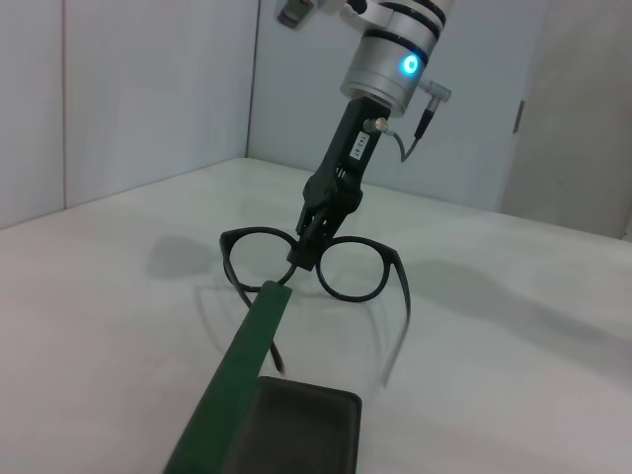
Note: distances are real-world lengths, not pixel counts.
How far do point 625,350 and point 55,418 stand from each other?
1.382 feet

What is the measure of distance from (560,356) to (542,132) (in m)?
1.545

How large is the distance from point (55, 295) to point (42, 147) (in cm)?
17.6

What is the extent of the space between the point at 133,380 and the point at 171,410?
37 millimetres

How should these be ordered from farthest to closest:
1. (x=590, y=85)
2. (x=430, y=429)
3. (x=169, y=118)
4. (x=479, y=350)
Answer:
(x=590, y=85) → (x=169, y=118) → (x=479, y=350) → (x=430, y=429)

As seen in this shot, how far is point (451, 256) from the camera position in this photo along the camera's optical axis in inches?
25.38

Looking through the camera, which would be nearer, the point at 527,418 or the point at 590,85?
the point at 527,418

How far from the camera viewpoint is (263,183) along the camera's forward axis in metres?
0.820

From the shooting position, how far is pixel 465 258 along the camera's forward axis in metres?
0.643

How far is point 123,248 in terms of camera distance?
547 mm

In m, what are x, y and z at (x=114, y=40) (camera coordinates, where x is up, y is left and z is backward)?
(0.199, 0.195, -0.606)

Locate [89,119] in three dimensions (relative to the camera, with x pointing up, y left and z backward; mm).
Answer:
(120, 219, -604)

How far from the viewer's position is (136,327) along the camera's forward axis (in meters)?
0.422

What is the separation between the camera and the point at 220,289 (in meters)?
0.494

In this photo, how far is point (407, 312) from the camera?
1.637 feet

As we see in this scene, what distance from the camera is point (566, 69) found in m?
1.772

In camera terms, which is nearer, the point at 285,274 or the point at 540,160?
the point at 285,274

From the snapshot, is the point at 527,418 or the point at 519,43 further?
the point at 519,43

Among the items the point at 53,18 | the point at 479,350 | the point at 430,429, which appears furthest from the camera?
the point at 53,18

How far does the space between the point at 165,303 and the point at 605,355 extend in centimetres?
34.4

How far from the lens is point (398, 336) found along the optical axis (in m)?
0.460

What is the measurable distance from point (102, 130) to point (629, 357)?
0.531 metres

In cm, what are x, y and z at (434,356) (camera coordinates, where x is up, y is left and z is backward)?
(-8.5, -9.1, -43.7)
